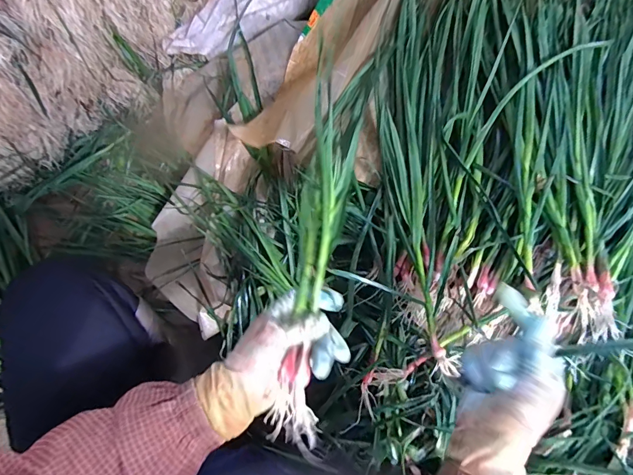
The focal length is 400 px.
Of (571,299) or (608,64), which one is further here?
(608,64)

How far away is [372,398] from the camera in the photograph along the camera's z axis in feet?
1.622

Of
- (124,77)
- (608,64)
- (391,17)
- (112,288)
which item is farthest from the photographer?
(124,77)

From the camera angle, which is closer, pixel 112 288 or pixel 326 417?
pixel 112 288

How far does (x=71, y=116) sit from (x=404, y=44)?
0.610 metres

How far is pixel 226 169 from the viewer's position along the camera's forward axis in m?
0.694

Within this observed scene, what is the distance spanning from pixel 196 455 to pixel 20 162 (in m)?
0.672

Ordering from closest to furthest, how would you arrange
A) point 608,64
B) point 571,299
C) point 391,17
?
1. point 571,299
2. point 608,64
3. point 391,17

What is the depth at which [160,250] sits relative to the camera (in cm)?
73.7

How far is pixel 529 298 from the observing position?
0.456m

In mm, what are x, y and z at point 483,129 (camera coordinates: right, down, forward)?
(226, -146, 536)

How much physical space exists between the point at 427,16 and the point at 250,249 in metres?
0.470

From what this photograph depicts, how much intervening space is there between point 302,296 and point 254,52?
523 millimetres

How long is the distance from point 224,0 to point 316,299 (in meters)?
0.588

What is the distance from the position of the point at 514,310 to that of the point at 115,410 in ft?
1.212

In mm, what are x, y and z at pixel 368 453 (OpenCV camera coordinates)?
(62, 258, 473)

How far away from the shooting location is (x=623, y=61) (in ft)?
1.902

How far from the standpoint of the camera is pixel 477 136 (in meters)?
0.543

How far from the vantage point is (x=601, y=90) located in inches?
21.85

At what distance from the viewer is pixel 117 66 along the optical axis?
27.36 inches

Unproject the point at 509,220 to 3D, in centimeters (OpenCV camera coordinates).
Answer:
(24.6, -2.1, 50.5)

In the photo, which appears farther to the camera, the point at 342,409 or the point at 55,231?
the point at 55,231

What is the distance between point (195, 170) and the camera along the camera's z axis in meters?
0.693
